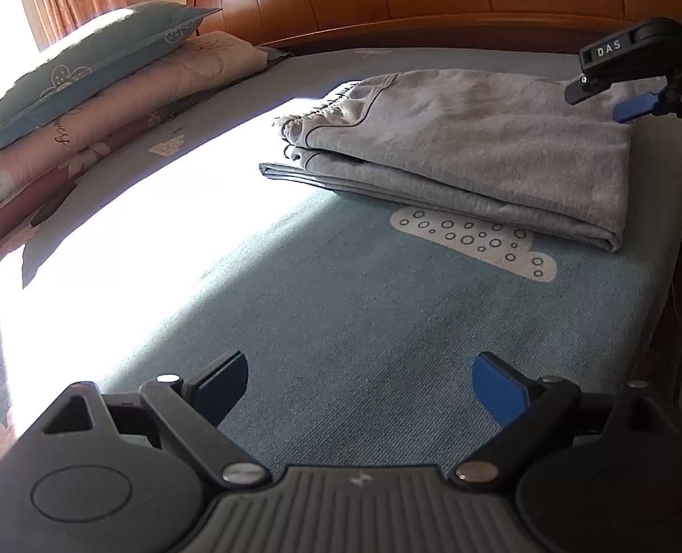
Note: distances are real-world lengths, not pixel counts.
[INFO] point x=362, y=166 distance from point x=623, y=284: 22.2cm
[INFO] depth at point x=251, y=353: 24.2cm
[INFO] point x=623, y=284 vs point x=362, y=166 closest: point x=623, y=284
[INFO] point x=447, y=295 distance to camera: 24.3cm
